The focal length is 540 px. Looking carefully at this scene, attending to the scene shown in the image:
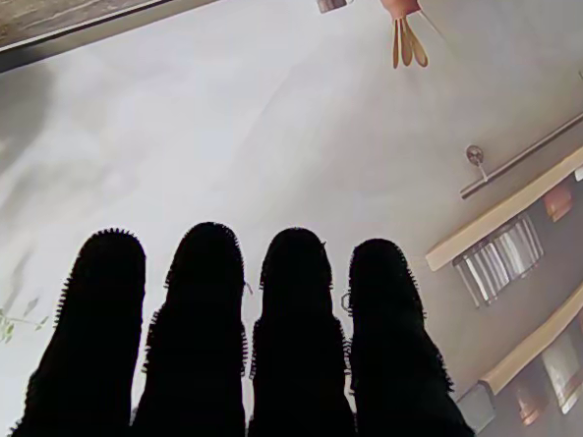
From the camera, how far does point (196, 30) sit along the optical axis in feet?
2.138

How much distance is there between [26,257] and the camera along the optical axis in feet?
1.861

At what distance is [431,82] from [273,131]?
278mm

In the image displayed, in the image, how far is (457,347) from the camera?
808 mm

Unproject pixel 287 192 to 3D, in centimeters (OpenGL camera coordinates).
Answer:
(-0.5, 3.4, -69.9)

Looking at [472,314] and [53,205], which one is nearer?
[53,205]

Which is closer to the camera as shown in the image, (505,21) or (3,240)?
(3,240)

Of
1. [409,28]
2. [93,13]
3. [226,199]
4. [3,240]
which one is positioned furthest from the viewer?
[409,28]

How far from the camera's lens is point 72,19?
1.491ft

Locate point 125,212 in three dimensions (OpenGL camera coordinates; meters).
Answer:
(-0.187, 0.008, -0.612)

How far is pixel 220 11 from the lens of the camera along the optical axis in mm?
666

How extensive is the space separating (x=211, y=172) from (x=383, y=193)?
0.828ft

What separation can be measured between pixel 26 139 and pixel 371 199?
1.429 ft

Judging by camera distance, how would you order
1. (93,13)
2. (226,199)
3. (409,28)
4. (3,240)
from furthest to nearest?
(409,28) > (226,199) > (3,240) > (93,13)

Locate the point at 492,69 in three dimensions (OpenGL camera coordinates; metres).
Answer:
(0.328, 0.245, -0.860)

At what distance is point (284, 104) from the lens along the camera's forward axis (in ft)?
2.302

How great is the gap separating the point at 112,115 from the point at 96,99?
0.024 meters

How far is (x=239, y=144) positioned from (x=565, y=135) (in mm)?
616

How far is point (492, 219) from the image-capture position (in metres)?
0.849

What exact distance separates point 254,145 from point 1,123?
0.281m

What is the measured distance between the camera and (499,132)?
86.5 cm

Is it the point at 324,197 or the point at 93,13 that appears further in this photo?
the point at 324,197

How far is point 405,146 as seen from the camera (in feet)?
2.566
